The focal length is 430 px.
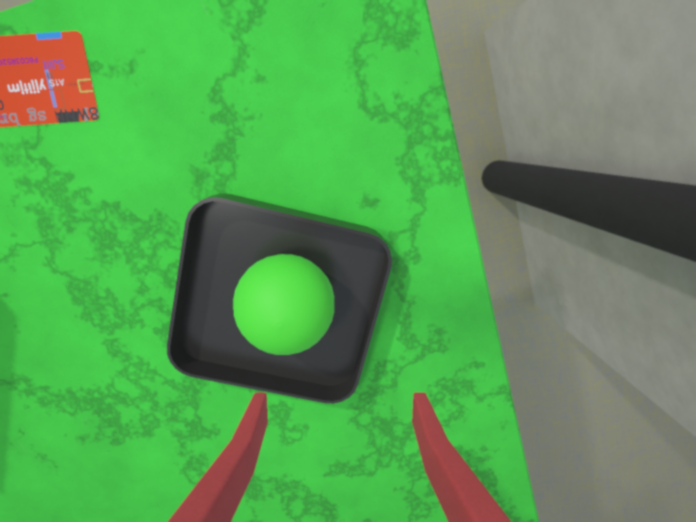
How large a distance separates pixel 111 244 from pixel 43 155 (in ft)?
0.236

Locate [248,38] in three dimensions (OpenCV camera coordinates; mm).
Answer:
(-64, -143, 278)

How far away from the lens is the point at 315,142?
0.974 ft

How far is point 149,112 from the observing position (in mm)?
288

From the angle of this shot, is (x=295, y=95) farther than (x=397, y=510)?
No

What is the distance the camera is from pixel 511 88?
40.45 inches

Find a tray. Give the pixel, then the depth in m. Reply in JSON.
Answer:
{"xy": [217, 274], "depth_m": 0.317}

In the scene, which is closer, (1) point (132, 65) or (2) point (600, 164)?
(1) point (132, 65)

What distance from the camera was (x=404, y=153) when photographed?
0.986 feet

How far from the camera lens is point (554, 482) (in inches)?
58.31

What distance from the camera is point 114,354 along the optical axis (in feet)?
1.100

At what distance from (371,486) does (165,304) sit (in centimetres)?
23.3

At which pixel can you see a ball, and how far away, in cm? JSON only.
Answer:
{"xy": [283, 304], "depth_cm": 25.6}

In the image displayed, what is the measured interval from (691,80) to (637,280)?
1.155ft

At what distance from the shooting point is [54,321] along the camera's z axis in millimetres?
326

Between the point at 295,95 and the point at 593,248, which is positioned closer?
the point at 295,95

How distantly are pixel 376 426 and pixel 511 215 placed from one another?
100.4cm

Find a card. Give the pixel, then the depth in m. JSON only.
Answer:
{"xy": [44, 79], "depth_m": 0.280}

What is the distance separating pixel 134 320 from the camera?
0.328 metres

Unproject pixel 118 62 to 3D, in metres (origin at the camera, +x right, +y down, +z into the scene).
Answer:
(-0.148, -0.128, 0.279)
